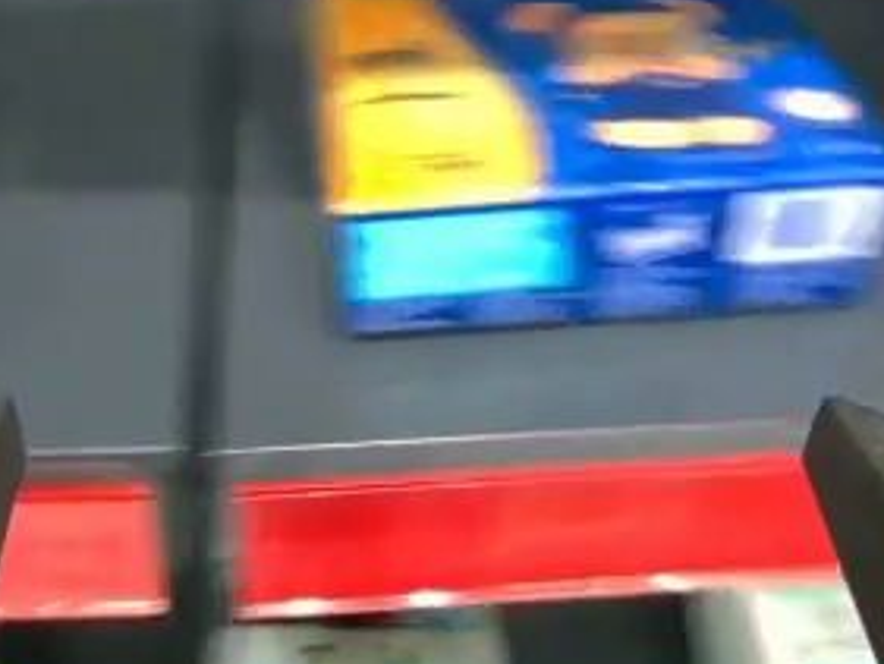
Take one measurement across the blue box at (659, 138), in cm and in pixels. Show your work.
True size: about 16.4 cm
Opposite edges: (321, 158), (880, 126)
Size in pixels = sqrt((880 - 321)^2 + (158 - 126)^2) = 560 px
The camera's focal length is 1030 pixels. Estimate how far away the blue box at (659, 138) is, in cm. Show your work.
Depth = focal length * true size / size in pixels = 1030 * 16.4 / 560 = 30.2 cm
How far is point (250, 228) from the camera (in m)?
0.360
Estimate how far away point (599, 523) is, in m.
0.289
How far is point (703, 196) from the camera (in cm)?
28.8
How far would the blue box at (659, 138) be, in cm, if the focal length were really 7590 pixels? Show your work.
Depth = focal length * true size / size in pixels = 7590 * 16.4 / 560 = 222.3 cm
